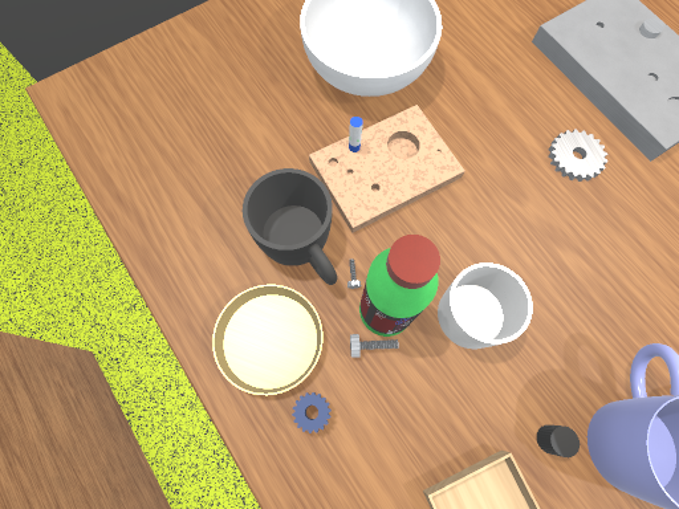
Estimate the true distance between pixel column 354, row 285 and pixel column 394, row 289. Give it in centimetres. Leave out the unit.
11.7

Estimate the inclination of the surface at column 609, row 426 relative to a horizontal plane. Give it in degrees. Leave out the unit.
87

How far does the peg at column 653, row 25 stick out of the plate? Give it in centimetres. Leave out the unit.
0.7

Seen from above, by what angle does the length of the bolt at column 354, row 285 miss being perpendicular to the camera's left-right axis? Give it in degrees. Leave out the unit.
7

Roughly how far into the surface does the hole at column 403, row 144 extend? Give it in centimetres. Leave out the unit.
1.3

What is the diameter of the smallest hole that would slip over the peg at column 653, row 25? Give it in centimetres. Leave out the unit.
2.1

